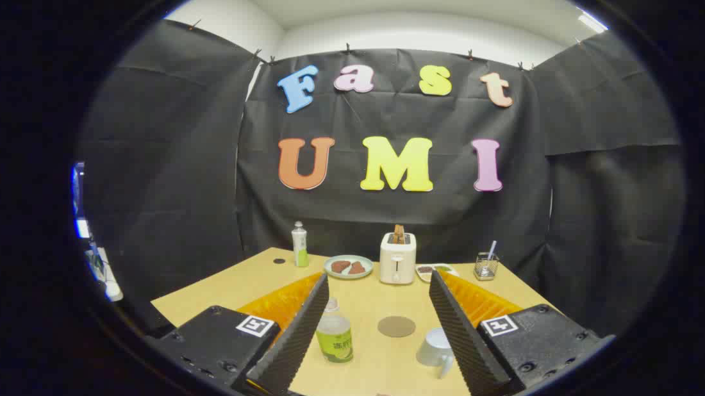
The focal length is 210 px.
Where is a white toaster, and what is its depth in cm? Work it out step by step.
Pixel: (397, 258)
Edge pixels: (379, 258), (415, 258)
Size in the image = 415 - 379 = 36 px
Physical size ≈ 12.6 cm
Depth = focal length · physical size / size in the image = 210 · 12.6 / 36 = 73.5 cm
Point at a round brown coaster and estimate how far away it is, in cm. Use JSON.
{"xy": [396, 326], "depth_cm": 41.1}
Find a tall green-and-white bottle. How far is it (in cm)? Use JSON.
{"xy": [299, 244], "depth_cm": 77.6}
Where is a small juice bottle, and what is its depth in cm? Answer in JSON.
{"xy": [334, 337], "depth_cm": 24.3}
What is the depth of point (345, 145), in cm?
101.1
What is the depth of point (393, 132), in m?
0.998
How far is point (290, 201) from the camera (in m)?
0.995
